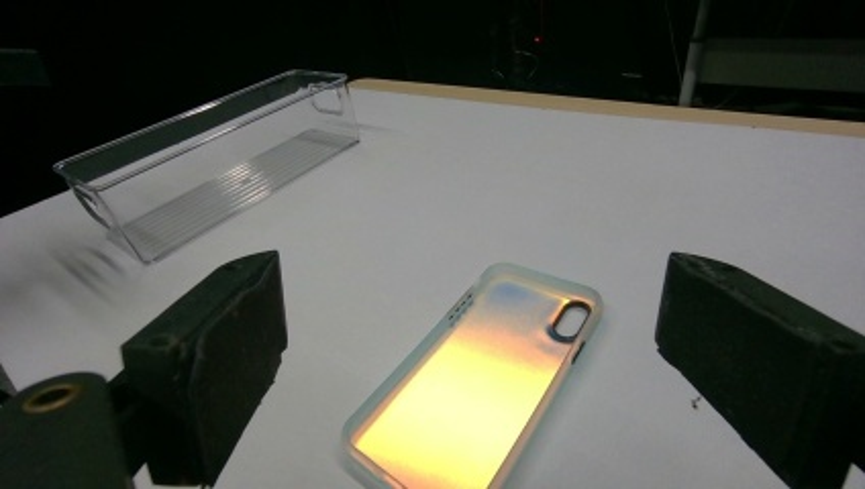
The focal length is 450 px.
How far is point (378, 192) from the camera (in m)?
0.400
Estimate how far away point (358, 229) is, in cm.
35.7
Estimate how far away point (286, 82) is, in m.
0.501
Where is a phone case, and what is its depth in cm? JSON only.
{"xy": [437, 432], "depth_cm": 20.6}
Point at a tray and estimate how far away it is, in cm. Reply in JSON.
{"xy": [164, 182], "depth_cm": 37.0}
